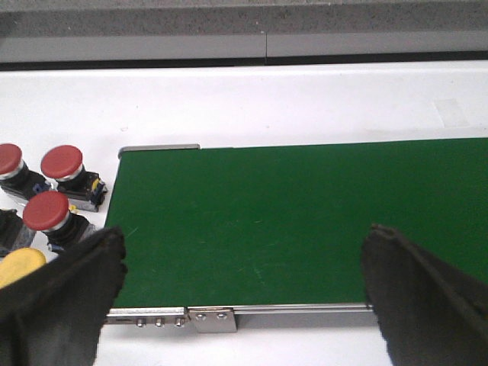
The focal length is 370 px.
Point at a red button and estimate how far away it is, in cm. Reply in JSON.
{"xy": [46, 209], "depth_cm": 32.0}
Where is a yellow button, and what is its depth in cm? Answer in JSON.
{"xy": [23, 261], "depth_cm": 29.4}
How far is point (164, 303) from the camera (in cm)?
27.8
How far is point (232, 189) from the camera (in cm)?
33.4
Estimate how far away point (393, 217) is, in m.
0.311
